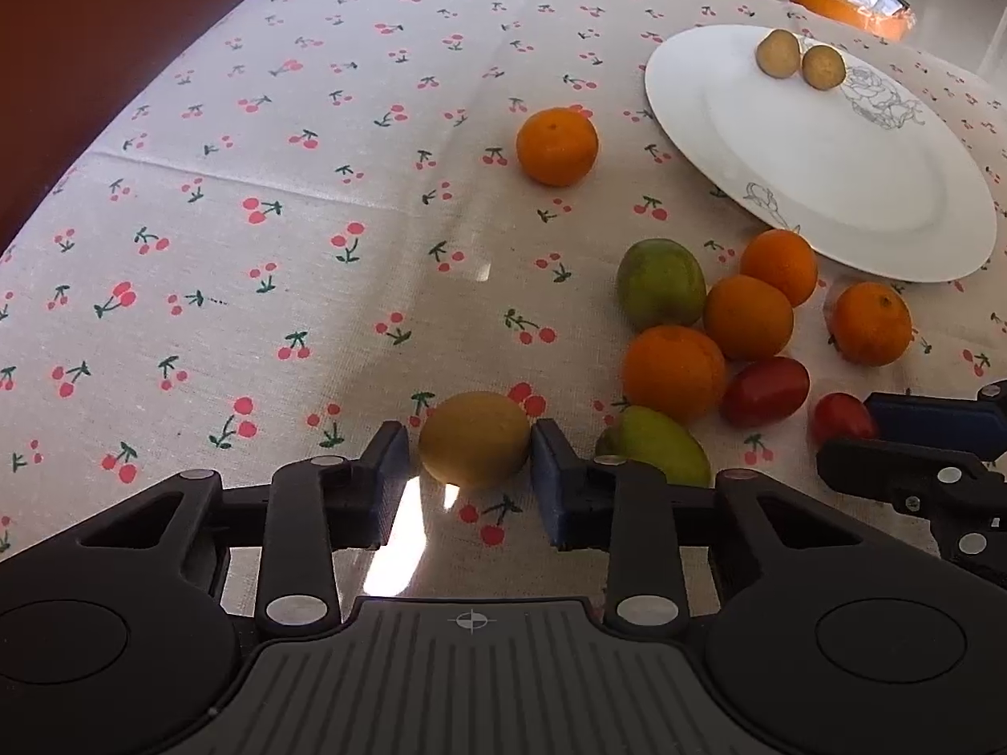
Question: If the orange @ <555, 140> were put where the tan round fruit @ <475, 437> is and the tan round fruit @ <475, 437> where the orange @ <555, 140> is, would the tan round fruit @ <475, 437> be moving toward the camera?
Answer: no

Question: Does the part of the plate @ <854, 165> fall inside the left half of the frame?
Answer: no

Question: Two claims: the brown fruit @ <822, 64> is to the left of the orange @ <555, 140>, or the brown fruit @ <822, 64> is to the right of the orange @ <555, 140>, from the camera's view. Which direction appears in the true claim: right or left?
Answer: right

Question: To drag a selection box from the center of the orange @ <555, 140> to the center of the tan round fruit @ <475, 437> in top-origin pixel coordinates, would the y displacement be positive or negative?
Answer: positive

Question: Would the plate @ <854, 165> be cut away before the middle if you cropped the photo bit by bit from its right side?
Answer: yes

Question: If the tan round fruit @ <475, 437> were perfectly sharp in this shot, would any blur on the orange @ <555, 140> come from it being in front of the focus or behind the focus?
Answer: behind the focus

